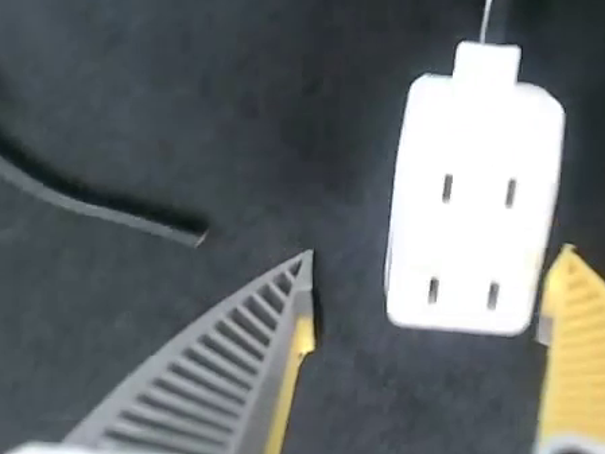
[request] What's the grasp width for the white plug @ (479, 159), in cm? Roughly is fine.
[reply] roughly 3 centimetres
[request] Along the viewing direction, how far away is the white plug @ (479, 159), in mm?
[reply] roughly 114 millimetres
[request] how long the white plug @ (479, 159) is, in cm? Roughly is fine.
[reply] roughly 6 centimetres
